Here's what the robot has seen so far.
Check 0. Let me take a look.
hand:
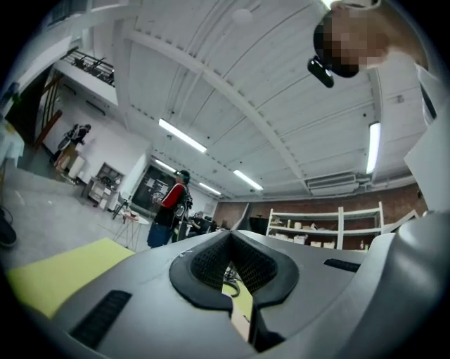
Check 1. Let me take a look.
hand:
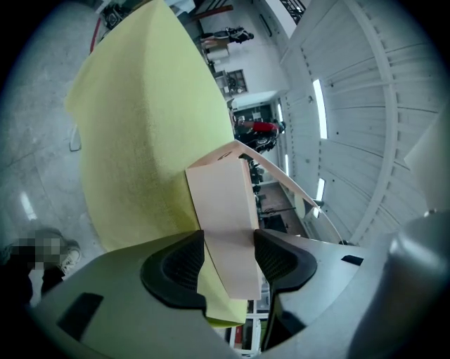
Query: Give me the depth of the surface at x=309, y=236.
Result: About 3.16 meters
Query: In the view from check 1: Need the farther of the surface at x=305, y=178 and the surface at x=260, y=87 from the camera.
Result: The surface at x=305, y=178
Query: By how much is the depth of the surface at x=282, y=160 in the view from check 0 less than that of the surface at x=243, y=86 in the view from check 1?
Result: 0.49 meters
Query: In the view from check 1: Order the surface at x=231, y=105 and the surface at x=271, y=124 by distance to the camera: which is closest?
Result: The surface at x=271, y=124
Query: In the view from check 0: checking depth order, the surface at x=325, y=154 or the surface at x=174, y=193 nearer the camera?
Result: The surface at x=174, y=193
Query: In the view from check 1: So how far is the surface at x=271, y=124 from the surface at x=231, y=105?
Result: About 2.63 meters
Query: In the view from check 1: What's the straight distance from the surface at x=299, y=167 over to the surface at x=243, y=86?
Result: About 3.85 meters
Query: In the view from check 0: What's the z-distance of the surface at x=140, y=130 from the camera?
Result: About 3.04 meters
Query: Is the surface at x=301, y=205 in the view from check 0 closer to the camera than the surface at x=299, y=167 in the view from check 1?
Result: Yes
